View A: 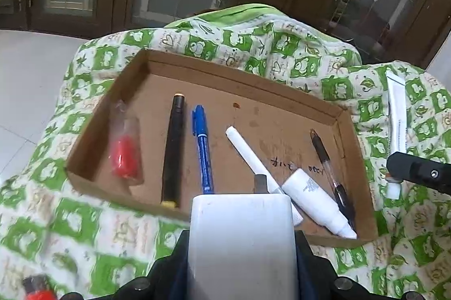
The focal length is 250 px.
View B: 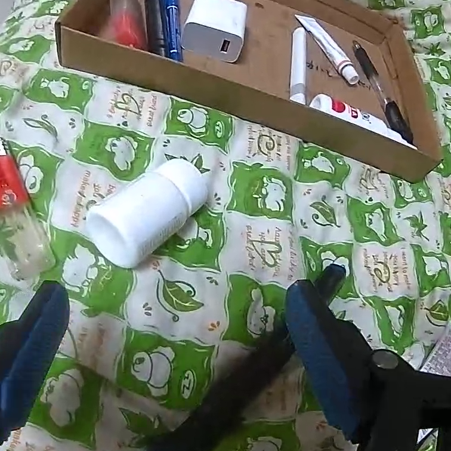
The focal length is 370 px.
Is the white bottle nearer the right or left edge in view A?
right
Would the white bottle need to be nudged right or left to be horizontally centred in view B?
right
